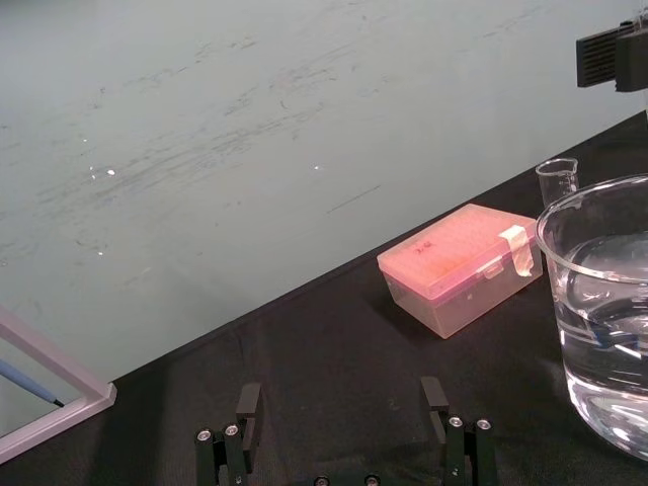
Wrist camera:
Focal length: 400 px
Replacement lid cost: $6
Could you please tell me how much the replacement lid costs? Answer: $6
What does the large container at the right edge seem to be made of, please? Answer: It seems to be made of clear glass.
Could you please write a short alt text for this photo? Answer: A robot gripper faces a dark bench holding a pink-lidded plastic box and clear glassware, with a scuffed pale wall behind.
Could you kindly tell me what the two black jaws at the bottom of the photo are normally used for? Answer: They are normally used for gripping and picking up objects.
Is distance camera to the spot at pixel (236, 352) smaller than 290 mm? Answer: Nope
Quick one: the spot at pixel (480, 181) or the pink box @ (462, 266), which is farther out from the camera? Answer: The spot at pixel (480, 181)
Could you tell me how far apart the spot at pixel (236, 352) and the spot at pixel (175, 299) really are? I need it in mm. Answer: 338 mm
